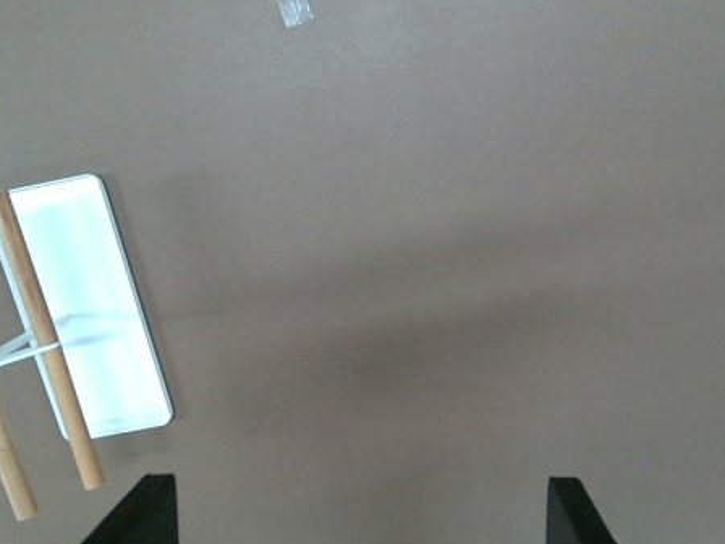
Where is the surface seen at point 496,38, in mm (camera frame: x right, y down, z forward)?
(113, -197, 515)

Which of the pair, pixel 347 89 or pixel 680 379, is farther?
pixel 680 379

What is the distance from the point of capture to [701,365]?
57.3 cm

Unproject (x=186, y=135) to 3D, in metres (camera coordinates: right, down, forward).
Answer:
(-0.152, -0.119, 0.552)

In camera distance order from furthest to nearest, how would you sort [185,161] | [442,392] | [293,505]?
[293,505] → [442,392] → [185,161]

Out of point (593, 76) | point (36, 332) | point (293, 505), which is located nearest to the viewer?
point (36, 332)

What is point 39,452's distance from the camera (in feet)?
2.080

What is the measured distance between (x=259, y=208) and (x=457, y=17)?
0.775 feet

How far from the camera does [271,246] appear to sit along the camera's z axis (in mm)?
571

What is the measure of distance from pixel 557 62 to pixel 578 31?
0.030 metres

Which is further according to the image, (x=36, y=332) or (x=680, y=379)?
(x=680, y=379)

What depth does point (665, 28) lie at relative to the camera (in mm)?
504

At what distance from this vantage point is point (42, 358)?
1.600ft

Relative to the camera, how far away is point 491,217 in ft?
1.812

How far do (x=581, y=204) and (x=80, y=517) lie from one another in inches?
22.61

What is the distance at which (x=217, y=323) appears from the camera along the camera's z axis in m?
0.592

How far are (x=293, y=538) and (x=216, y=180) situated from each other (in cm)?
36.3

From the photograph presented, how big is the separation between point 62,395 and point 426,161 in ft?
1.137

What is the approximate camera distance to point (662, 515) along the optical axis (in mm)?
613

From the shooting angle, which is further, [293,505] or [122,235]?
[293,505]

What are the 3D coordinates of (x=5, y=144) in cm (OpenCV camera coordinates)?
(-31.1, -11.1, 56.3)

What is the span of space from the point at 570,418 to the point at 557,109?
11.44 inches

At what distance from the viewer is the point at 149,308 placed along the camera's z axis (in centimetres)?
59.2
